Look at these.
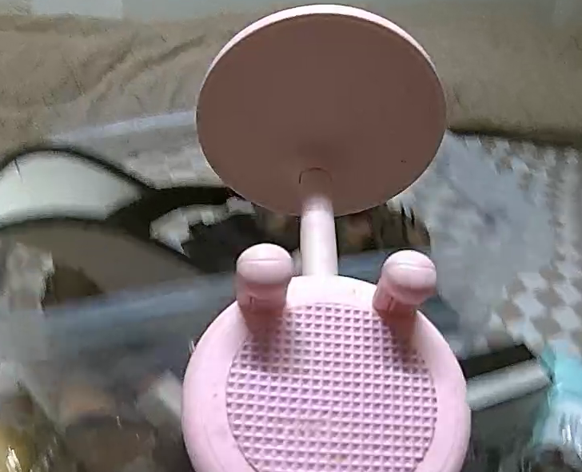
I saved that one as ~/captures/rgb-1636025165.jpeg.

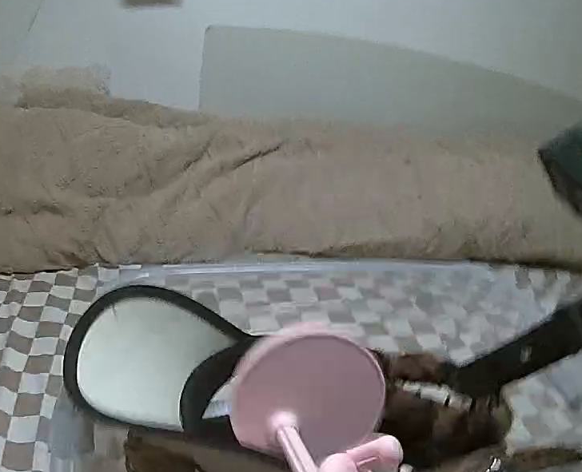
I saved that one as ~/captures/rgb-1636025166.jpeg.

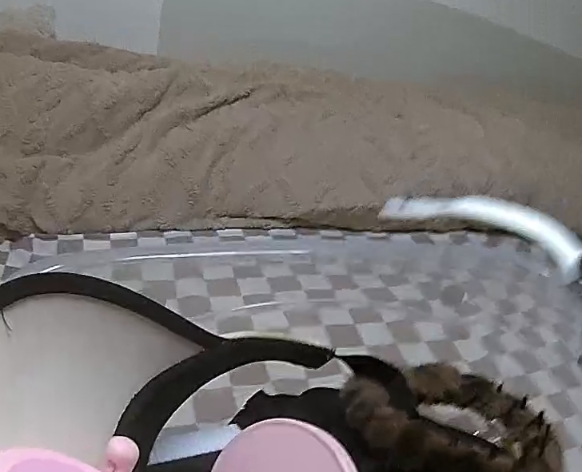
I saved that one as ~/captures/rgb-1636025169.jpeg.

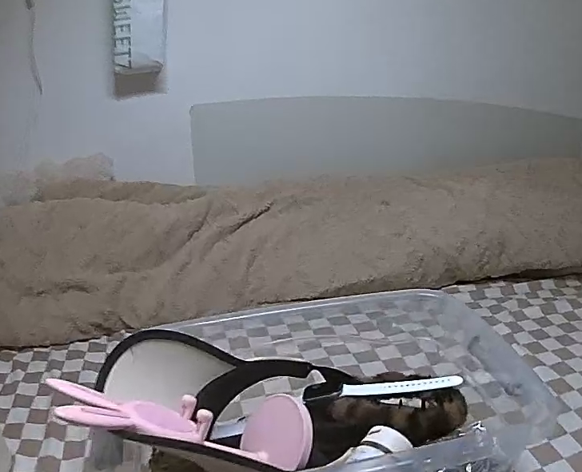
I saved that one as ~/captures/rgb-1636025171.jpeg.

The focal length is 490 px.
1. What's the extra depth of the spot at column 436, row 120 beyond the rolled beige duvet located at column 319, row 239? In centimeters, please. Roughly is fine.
31
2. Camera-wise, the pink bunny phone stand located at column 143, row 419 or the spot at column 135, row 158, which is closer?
pink bunny phone stand located at column 143, row 419
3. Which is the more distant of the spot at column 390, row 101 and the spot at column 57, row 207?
spot at column 390, row 101
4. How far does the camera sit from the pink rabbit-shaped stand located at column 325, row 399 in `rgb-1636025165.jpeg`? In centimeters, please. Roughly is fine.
11
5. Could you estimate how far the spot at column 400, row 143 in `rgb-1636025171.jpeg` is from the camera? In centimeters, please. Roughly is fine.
134
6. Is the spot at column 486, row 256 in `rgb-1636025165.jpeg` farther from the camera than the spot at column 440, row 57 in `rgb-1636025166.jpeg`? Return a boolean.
false
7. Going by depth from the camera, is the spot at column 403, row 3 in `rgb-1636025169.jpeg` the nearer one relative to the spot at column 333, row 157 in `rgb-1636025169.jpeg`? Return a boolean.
false
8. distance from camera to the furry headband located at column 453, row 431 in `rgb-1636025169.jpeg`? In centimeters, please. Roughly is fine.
28
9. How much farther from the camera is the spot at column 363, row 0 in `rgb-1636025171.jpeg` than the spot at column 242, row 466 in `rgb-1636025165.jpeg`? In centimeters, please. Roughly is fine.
112
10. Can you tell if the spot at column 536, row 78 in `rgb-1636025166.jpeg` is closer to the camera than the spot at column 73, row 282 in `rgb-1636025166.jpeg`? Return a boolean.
false
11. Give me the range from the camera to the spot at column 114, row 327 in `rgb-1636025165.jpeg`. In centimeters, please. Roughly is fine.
25
